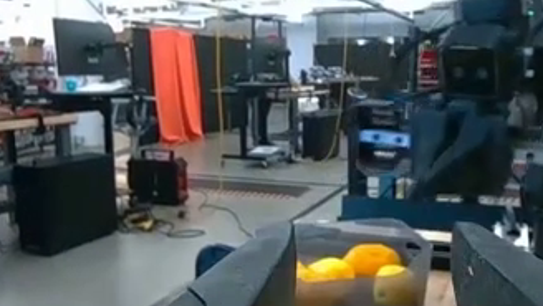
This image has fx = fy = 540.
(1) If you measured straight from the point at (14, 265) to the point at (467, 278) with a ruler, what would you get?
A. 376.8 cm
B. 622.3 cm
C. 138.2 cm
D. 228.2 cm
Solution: A
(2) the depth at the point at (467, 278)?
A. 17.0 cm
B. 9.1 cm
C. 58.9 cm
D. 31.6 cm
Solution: B
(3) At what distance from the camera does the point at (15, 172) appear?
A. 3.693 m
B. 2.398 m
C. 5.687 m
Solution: A
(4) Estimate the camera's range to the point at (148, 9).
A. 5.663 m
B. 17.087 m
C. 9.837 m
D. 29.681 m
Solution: A
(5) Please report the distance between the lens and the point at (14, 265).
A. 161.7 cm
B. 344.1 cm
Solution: B
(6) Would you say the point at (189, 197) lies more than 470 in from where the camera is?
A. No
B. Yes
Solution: A
